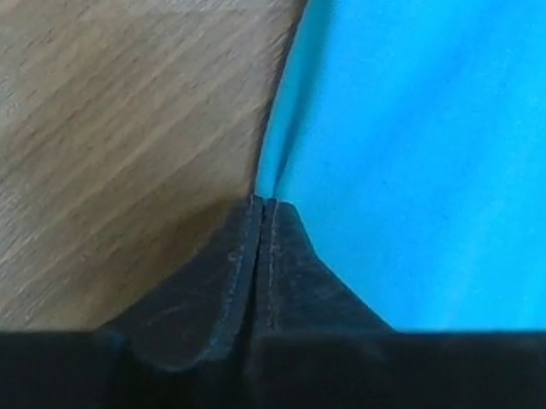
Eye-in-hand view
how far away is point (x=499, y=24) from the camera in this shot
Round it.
6 inches
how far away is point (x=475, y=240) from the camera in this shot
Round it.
6 inches
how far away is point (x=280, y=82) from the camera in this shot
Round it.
6 inches
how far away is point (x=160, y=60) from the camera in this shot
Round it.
5 inches
